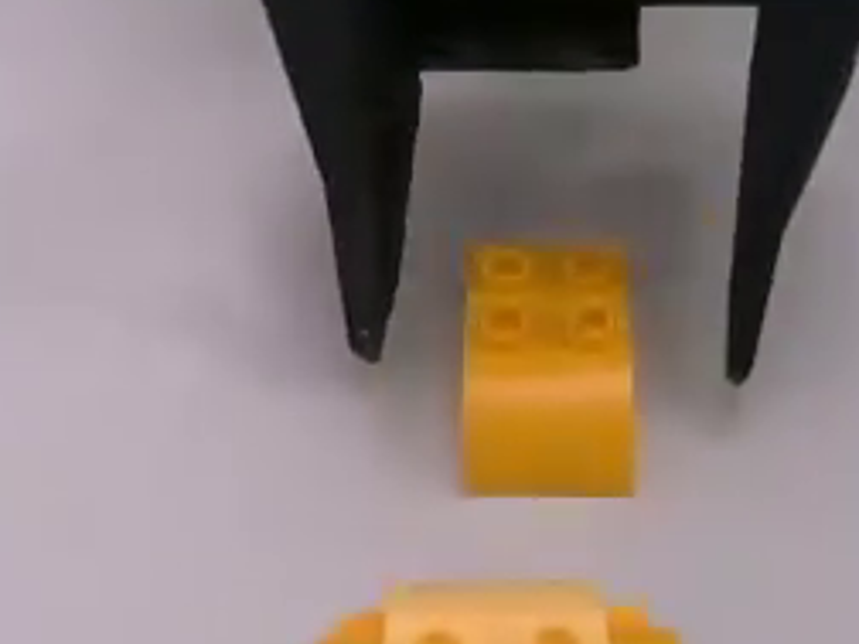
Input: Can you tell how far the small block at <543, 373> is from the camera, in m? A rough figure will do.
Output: 0.24
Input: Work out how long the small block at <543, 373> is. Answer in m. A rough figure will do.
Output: 0.05
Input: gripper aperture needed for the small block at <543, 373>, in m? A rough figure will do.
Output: 0.03
